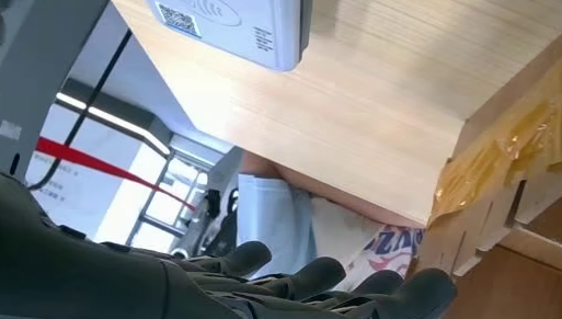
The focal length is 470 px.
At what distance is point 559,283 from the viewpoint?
0.778 feet

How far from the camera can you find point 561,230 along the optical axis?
15.4cm

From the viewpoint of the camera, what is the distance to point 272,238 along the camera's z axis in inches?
32.22

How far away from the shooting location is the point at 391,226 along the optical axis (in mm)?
858

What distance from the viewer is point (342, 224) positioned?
83.7 centimetres

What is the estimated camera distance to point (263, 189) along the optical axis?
81.4 centimetres

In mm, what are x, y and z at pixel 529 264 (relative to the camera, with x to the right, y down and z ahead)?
(132, 56, 240)

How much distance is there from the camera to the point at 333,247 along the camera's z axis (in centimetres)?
83.6

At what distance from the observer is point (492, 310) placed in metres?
0.234

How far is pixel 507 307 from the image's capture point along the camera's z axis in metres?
0.234
